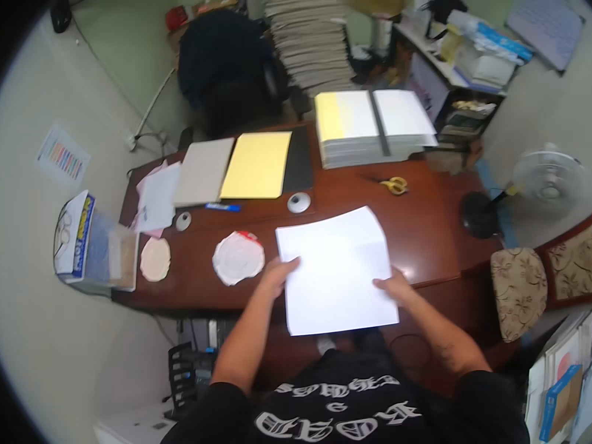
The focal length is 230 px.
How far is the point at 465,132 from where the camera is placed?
1.232 meters

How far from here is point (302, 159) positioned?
0.770 m

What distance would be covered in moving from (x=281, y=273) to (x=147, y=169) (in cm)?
88.9

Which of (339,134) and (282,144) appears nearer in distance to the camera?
(339,134)

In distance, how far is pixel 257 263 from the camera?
658 mm

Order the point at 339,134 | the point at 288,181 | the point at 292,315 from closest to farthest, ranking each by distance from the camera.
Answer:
the point at 292,315, the point at 339,134, the point at 288,181

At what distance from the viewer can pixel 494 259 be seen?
2.490ft

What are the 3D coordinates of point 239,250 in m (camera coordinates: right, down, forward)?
(-0.172, 0.086, 0.676)

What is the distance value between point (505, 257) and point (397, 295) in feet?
2.666

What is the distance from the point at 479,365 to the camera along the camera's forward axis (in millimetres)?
237

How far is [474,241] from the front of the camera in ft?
3.962

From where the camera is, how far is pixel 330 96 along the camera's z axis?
65.0cm

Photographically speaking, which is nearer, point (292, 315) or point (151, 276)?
point (292, 315)

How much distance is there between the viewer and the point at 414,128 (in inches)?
21.55

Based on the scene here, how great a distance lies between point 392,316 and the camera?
48.2 centimetres

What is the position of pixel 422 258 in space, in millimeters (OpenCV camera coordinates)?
(377, 111, 598)

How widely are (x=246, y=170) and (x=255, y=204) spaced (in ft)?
0.458

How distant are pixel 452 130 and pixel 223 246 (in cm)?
166.2

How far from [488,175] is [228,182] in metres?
1.678

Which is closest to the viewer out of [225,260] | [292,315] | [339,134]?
[292,315]

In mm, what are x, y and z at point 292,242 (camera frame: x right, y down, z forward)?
(-10, 57, 626)

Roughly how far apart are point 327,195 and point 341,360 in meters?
0.483

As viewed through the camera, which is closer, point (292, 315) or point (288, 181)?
point (292, 315)
